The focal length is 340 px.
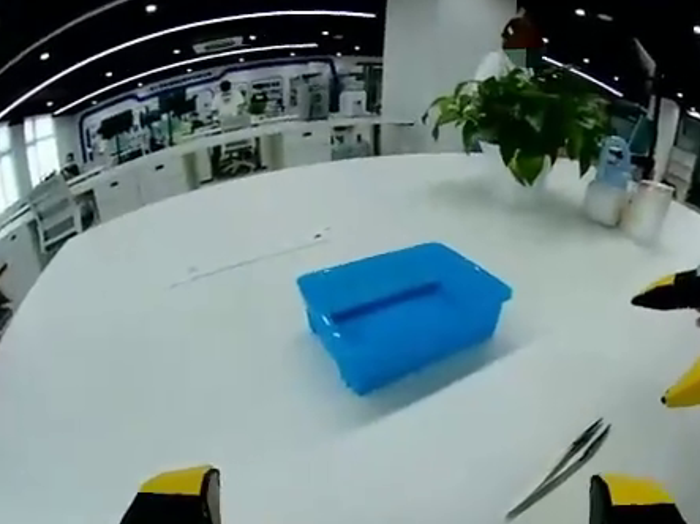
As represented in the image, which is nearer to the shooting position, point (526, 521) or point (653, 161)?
point (526, 521)

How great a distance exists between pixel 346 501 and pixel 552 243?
507 millimetres

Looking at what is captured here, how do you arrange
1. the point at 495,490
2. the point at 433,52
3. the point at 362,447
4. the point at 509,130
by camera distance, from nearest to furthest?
1. the point at 495,490
2. the point at 362,447
3. the point at 509,130
4. the point at 433,52

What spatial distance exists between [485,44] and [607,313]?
3.05 m

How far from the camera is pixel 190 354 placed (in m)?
0.31

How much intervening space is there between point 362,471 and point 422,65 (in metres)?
3.25

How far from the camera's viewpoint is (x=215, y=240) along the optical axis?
0.56m

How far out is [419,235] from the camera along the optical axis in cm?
51.4

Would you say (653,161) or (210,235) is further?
(653,161)

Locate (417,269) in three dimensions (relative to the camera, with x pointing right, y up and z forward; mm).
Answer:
(76, -8, 367)

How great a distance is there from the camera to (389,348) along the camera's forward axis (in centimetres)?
24.0

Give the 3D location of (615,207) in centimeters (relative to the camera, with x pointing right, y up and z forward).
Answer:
(55.8, 14.4, 54.3)

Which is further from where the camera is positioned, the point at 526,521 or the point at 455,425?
the point at 455,425

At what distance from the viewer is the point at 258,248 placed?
507mm

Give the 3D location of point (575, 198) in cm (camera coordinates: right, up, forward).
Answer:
(59.9, 19.9, 74.2)

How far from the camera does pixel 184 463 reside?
20.0 cm

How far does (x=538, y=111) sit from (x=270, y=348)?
579 millimetres

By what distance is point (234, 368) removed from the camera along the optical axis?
0.29 metres

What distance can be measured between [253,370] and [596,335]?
0.36m

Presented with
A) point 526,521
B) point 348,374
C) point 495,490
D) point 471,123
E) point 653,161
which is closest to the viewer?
point 526,521

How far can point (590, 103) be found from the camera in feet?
1.62

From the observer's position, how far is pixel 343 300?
1.113ft

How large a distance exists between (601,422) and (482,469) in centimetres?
11.9
